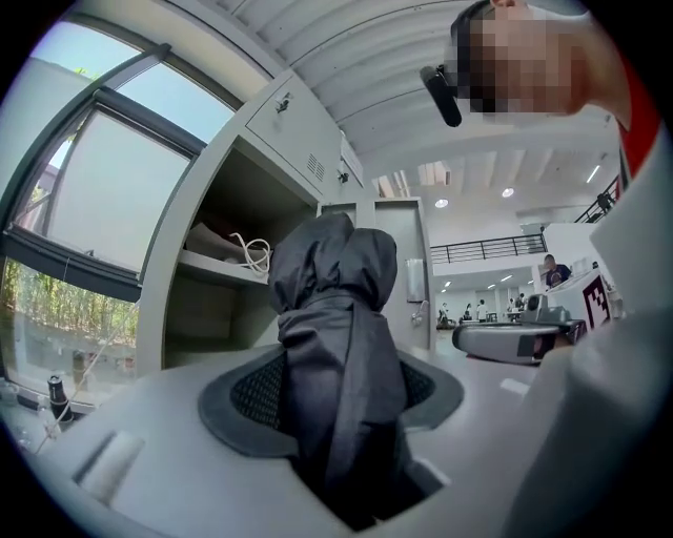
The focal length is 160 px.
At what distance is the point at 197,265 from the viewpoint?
20.5cm

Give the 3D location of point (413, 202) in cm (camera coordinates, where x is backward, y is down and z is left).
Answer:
(-34.4, -15.6, -19.2)

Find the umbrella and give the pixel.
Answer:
(338,314)

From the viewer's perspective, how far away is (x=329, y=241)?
0.11m

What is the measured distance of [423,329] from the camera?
0.896 feet

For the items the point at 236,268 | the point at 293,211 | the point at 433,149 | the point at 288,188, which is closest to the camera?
the point at 236,268

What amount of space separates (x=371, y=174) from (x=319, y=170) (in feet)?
5.30

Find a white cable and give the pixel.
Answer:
[247,254]

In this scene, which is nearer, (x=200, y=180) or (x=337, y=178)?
(x=200, y=180)

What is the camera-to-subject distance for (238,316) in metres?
0.50

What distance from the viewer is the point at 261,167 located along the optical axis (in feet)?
0.92

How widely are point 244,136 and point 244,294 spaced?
47.4cm

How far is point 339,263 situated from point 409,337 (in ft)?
0.86

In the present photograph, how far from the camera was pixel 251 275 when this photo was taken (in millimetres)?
288

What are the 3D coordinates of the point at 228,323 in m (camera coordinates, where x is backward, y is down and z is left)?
(-0.502, 0.207, 0.387)

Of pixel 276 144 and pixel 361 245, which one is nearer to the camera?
pixel 361 245

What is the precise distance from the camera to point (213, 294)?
468mm

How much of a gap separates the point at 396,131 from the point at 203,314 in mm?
2161

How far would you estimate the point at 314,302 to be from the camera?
10.1 centimetres
